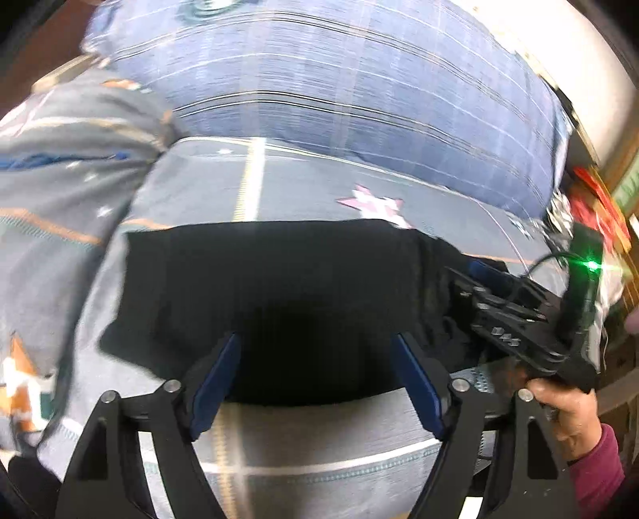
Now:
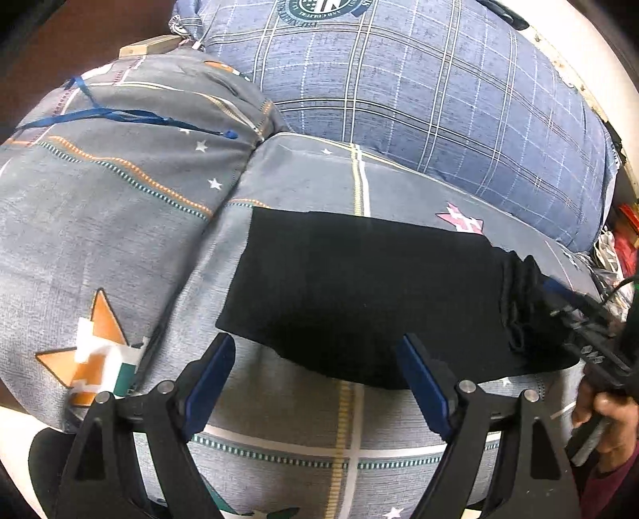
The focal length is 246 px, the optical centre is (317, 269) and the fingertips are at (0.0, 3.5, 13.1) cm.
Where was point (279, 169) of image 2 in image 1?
[172, 180]
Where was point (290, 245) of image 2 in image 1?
[162, 265]
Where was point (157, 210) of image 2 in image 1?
[50, 251]
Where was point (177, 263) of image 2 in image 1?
[71, 297]
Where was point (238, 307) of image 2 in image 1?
[126, 331]
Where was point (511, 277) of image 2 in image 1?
[420, 262]
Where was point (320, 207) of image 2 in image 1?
[201, 217]
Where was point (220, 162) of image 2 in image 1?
[111, 186]
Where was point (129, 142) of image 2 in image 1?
[24, 190]
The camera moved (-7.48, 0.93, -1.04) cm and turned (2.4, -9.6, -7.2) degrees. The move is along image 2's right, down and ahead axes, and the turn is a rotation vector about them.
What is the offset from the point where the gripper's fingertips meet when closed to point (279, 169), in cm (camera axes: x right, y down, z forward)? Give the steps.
In image 1: (172, 180)
Lens distortion: too large to triangulate
Depth by eye ≈ 29.6 cm
Right of the camera ≈ -4.9 cm
Down from the camera ≈ -12.9 cm
Offset = (right, down, depth) - fingertips = (-4.9, -12.9, 29.6) - (0.0, 3.5, 13.1) = (-4.9, -16.4, 16.5) cm
Between the fingers? no
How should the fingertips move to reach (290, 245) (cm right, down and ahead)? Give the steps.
In image 1: (162, 265)
Lens distortion: too large to triangulate
Depth by eye ≈ 18.7 cm
Right of the camera = (x - centre x) * depth / focal length = (290 - 317) * 18.7 / 246 = -2.1 cm
Down from the camera = (y - centre y) * depth / focal length = (245 - 269) * 18.7 / 246 = -1.8 cm
Offset = (right, down, depth) - fingertips = (-2.1, -1.8, 18.7) - (0.0, 3.5, 13.1) = (-2.1, -5.3, 5.6) cm
Between the fingers? no
